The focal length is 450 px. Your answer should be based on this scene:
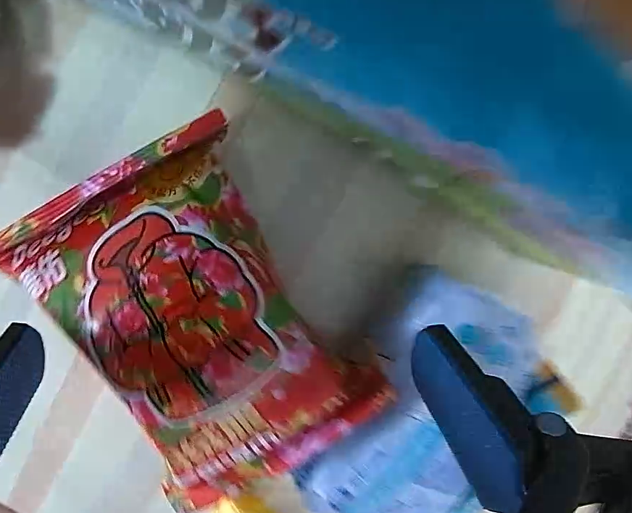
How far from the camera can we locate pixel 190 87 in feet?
0.40

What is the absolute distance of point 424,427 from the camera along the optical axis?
12.6 cm

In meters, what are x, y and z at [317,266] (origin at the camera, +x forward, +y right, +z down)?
(0.145, 0.000, 0.003)

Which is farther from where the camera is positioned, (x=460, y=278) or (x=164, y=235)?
(x=460, y=278)

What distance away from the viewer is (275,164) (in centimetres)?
13.4

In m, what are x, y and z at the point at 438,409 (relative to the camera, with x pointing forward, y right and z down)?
(0.101, 0.031, 0.037)

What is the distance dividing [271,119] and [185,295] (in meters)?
0.06

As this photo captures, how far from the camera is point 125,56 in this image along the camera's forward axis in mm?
114

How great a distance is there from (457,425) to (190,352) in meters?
0.07

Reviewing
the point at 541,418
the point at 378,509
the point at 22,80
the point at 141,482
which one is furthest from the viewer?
the point at 141,482

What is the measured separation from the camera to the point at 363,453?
12.4 cm

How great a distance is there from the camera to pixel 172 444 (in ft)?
0.35

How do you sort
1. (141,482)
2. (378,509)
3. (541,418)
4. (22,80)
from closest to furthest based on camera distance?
(541,418)
(22,80)
(378,509)
(141,482)

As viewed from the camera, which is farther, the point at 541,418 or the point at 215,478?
the point at 215,478

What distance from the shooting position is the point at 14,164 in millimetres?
113

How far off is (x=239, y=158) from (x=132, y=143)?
0.03 m

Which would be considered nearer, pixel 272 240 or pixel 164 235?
pixel 164 235

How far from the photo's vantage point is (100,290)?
0.338 feet

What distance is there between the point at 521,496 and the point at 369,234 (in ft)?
0.32

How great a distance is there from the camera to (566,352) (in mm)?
189

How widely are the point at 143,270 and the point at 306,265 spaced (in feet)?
0.18

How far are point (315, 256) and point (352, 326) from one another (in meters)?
0.03

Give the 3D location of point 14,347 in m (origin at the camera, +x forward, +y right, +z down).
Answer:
(0.084, -0.067, 0.023)
